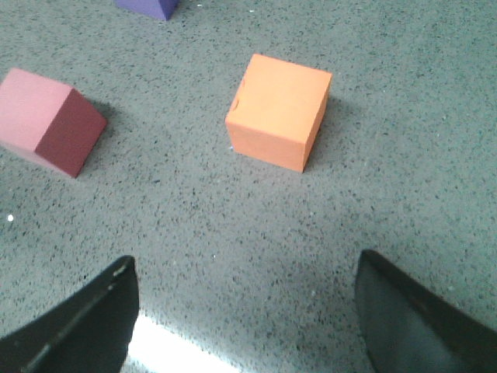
> The orange cube is to the right of the end effector, true?
(a) No
(b) Yes
b
> What up/down adjustment of the end effector, in its own frame, centers it on the orange cube?
(a) up 2 centimetres
(b) down 2 centimetres
a
> how far is the orange cube in front of gripper along the direction its pointing
(a) 18 centimetres
(b) 9 centimetres
a
